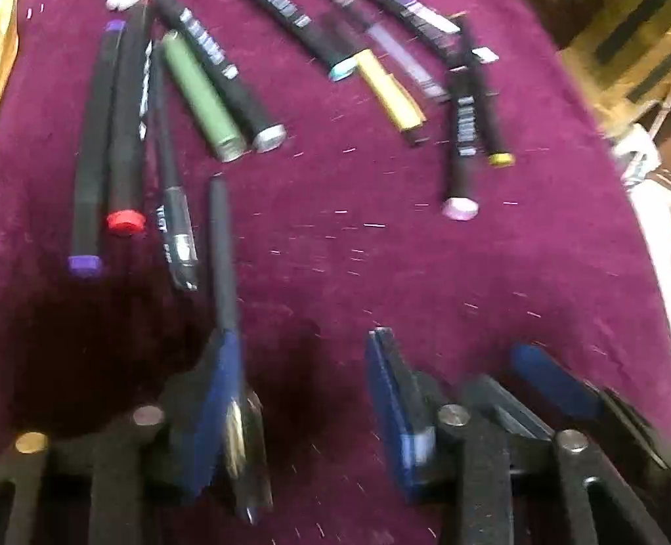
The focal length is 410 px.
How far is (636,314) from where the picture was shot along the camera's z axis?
29.3 cm

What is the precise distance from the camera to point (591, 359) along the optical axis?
0.791 feet

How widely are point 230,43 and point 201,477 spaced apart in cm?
23.0

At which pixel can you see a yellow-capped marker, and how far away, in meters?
(484, 98), 0.271 meters

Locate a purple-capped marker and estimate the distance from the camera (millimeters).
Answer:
(94, 151), 140 millimeters

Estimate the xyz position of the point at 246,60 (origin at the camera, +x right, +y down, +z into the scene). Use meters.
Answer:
(-0.051, -0.124, 0.211)

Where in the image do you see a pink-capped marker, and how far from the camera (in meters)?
[458,144], 0.239 meters

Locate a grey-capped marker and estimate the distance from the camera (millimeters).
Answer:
(222, 72), 181 millimeters

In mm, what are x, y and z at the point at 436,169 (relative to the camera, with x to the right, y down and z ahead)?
(63, -63, 240)

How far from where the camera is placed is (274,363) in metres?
0.156

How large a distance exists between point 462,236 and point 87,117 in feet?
0.676

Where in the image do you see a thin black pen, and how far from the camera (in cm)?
(223, 256), 15.6 cm

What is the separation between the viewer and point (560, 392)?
18.5cm

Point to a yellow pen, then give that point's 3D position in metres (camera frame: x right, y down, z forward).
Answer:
(389, 92), at (0.036, -0.114, 0.240)

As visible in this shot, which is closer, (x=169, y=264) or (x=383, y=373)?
(x=383, y=373)

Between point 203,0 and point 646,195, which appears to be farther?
point 646,195

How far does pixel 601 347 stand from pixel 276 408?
0.800 ft

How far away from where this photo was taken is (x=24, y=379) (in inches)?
4.36

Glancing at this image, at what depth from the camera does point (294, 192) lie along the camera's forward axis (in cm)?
19.0

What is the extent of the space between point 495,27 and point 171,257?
0.469m

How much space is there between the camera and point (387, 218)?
0.207 m

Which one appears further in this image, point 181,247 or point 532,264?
point 532,264

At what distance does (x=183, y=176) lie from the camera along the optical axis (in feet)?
0.548
